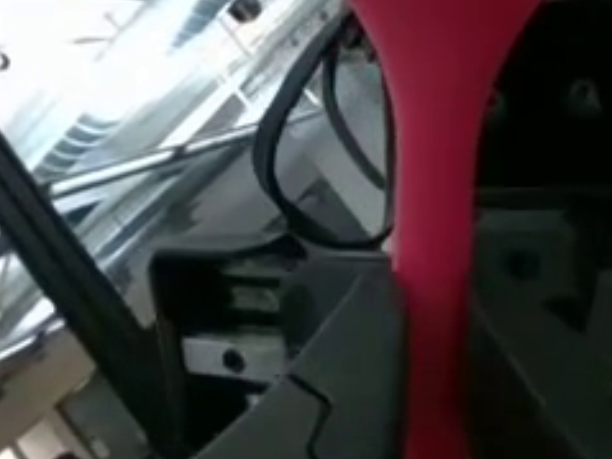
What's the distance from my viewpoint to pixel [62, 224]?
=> 24.4 inches
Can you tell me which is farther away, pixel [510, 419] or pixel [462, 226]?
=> pixel [462, 226]
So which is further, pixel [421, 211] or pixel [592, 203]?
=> pixel [592, 203]
